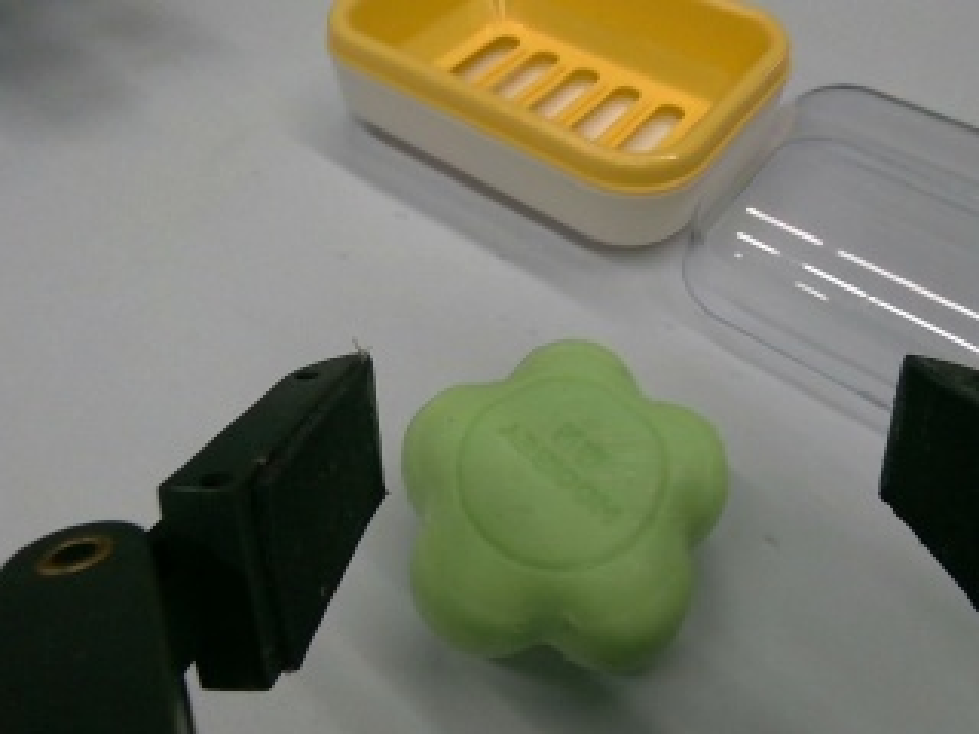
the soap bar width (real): 0.06 meters
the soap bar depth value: 0.12 meters
